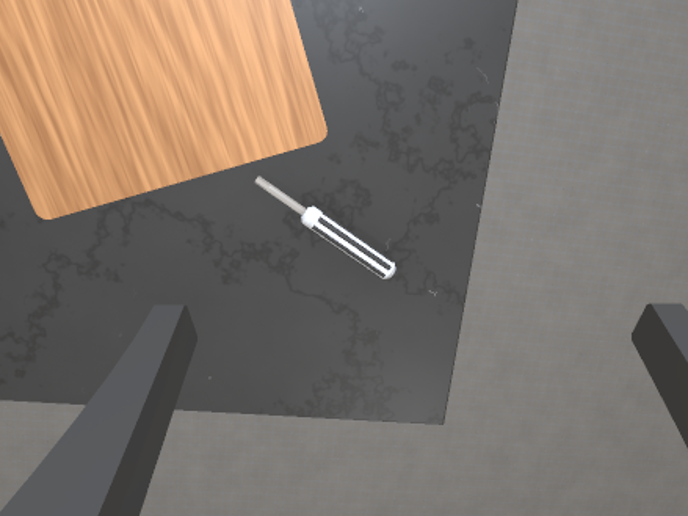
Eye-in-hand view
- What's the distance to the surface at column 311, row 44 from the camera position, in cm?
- 32.6 cm.
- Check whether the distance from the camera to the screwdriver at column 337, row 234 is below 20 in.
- Yes.
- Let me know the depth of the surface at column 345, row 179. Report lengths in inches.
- 13.7 in.
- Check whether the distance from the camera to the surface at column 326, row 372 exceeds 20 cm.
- Yes.
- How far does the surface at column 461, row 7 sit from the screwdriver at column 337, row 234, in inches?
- 7.0 in.
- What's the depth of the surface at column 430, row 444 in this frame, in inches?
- 47.1 in.
